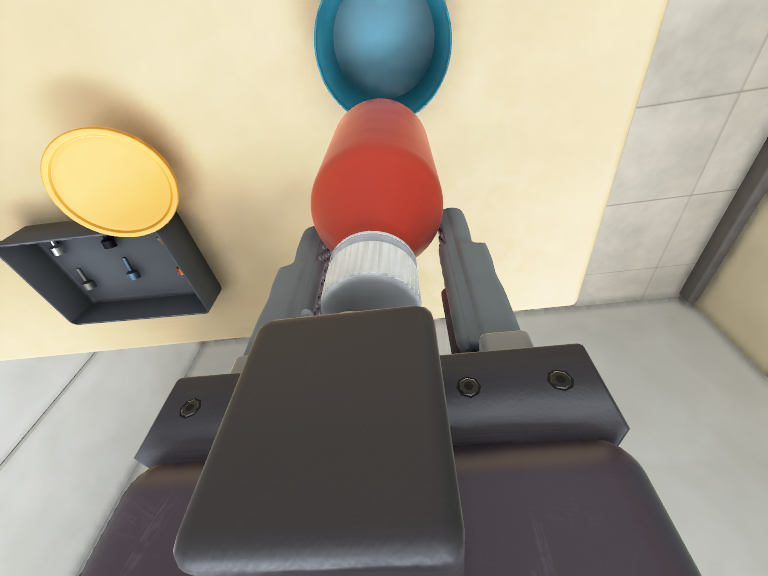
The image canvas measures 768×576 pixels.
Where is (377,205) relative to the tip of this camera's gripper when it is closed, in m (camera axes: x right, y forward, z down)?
(-0.003, -0.049, -0.005)

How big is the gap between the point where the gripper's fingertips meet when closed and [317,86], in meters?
0.231

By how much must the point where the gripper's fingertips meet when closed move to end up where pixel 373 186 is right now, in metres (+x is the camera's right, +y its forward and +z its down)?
(-0.004, -0.047, -0.012)

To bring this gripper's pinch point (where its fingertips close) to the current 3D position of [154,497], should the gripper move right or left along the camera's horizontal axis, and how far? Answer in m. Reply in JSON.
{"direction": "left", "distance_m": 0.042}

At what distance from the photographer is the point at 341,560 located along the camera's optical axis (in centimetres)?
3.3

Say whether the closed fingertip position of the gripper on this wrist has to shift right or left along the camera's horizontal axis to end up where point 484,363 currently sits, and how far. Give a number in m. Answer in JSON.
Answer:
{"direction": "right", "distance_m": 0.021}

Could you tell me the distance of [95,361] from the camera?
1257 millimetres

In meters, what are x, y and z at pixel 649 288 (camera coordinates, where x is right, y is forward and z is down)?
(1.254, 1.571, 0.002)

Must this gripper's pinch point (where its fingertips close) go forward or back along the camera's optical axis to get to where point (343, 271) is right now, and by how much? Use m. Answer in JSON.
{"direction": "back", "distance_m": 0.071}

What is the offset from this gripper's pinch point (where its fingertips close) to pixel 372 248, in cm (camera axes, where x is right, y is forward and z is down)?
(-0.4, -6.6, 1.0)

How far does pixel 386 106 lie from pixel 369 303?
0.373ft

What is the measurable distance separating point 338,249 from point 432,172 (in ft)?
0.166

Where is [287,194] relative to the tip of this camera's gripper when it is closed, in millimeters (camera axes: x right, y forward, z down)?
(-110, 220, -85)

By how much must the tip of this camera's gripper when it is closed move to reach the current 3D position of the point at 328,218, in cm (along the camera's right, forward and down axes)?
(-2.0, -4.0, -0.3)

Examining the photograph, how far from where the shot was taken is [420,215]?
116mm

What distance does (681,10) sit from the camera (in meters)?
0.916

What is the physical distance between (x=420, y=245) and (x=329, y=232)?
0.109 feet

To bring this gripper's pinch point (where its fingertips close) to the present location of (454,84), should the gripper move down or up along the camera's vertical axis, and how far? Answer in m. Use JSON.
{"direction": "up", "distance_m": 0.165}

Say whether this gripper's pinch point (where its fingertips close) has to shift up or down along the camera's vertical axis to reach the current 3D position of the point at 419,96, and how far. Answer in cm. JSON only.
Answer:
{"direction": "up", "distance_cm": 13.9}

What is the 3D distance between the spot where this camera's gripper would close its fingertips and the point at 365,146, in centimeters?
5.0
